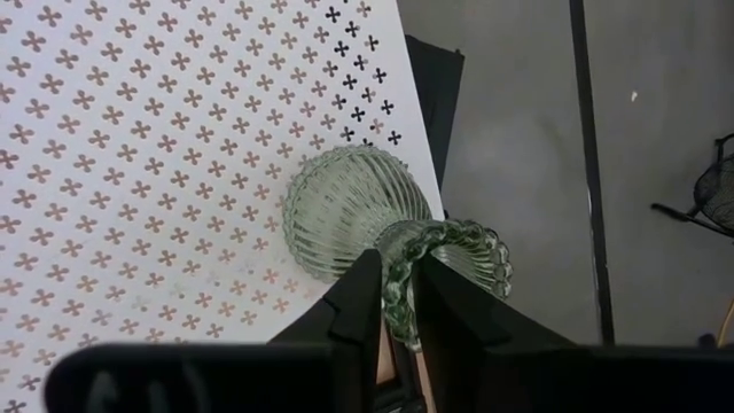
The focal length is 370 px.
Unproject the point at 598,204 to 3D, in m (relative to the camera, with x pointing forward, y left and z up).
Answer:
(1.601, -1.007, 0.004)

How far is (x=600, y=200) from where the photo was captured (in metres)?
1.602

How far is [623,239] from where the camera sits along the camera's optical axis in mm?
1682

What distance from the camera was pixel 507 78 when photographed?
1372mm

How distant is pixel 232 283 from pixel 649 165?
2.027m

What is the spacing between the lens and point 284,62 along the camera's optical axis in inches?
6.70

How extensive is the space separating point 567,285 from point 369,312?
1.797 meters

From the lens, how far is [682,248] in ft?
5.968

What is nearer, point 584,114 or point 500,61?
point 500,61

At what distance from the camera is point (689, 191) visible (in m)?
1.779

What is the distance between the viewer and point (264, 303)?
178mm

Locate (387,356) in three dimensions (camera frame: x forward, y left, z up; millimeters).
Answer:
(378, -23, -152)

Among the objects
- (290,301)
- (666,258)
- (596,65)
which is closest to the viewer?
(290,301)

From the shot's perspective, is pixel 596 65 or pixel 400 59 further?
pixel 596 65

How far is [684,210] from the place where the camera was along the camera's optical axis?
5.844 feet

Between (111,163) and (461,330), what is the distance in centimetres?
15.1

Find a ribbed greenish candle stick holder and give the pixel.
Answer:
[357,212]

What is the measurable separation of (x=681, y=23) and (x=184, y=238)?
2.252m
